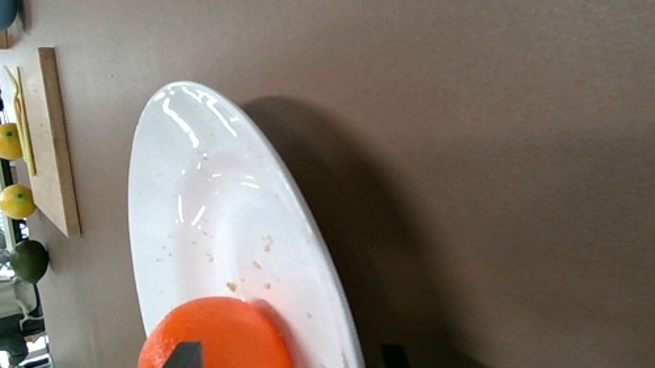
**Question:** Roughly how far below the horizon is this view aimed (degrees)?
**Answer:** 36 degrees

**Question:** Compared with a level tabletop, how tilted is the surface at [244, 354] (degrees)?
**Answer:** 87 degrees

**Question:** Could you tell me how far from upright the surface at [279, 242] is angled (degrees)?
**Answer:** 86 degrees

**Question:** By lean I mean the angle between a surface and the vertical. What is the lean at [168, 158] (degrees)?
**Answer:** 56 degrees

